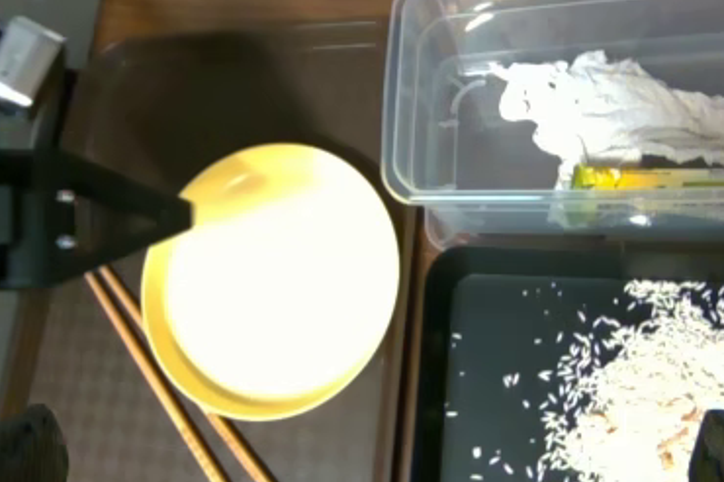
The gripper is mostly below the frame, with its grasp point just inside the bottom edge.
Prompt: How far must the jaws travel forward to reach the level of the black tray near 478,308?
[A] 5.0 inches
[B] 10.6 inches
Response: B

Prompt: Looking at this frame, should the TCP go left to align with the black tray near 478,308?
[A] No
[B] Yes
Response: A

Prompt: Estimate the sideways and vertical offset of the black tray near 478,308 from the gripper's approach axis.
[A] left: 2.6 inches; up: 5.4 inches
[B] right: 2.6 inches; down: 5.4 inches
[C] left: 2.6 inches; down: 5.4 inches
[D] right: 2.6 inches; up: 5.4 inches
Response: B

